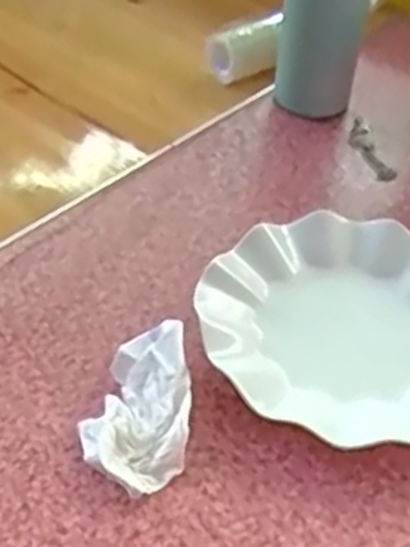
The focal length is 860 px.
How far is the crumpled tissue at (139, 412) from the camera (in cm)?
49.2
